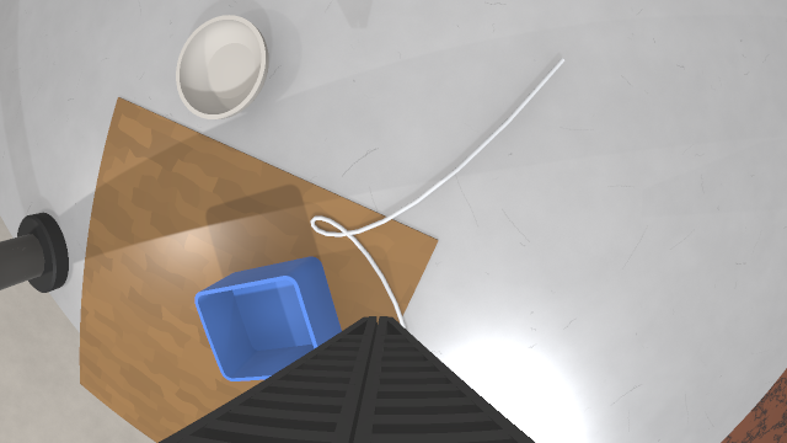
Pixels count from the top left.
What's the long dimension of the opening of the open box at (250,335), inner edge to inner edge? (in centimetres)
roughly 8 centimeters
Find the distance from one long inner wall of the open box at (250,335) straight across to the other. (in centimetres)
roughly 7 centimeters
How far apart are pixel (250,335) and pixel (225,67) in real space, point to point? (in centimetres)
roughly 22 centimeters
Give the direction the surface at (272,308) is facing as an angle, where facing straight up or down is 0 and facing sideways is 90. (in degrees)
roughly 0°
